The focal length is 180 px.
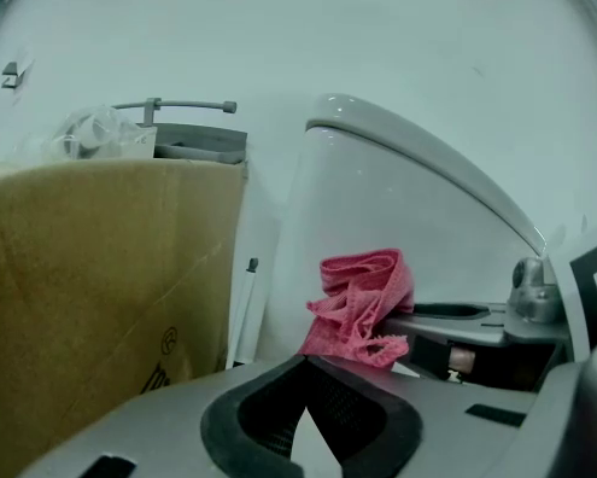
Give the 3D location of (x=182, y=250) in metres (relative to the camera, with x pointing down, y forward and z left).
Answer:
(0.009, 0.173, 0.121)

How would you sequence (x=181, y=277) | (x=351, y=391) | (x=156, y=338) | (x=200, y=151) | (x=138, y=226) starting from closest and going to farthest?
1. (x=351, y=391)
2. (x=138, y=226)
3. (x=156, y=338)
4. (x=181, y=277)
5. (x=200, y=151)

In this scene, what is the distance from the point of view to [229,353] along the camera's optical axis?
1.373 feet

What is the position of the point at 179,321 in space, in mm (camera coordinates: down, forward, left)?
(96, 184, 146)

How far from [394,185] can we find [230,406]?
0.159 metres

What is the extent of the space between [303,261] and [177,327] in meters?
0.177

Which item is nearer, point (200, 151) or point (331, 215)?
point (331, 215)

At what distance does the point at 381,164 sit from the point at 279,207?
242mm

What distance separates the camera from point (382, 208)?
13.2 cm

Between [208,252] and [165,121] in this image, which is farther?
[165,121]

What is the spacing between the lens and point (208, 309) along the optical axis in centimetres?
27.4

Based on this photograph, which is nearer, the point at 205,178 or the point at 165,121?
the point at 205,178

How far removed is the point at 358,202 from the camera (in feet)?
0.431

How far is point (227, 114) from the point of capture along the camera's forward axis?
0.291 m

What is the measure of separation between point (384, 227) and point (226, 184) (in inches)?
8.17

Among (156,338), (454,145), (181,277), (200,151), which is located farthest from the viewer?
(454,145)

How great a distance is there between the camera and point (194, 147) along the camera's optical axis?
30.4 centimetres

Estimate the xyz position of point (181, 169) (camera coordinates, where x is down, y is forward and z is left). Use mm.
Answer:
(-60, 135, 96)

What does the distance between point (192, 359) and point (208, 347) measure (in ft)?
0.225

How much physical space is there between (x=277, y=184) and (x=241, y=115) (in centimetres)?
14.1

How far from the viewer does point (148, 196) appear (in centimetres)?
10.6

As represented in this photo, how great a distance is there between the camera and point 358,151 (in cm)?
11.8

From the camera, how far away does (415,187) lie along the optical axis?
124 mm
